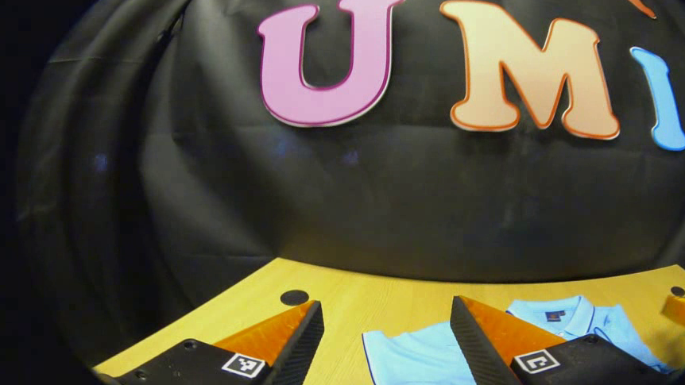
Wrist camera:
> Distance of the spot at pixel (330, 345) from camera < 0.5 m?
yes
> How much further away from here is the spot at pixel (191, 182) than the spot located at (399, 364)?
roughly 0.330 m
> Compare the depth of the spot at pixel (460, 158) and the spot at pixel (446, 331). Which is farther?
the spot at pixel (460, 158)
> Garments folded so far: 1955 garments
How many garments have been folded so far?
1955 garments
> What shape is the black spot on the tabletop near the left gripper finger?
It is round, appearing as an oval from this angle.
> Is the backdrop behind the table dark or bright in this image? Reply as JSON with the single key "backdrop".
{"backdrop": "dark"}
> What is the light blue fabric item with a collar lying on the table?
It is a light blue polo shirt.
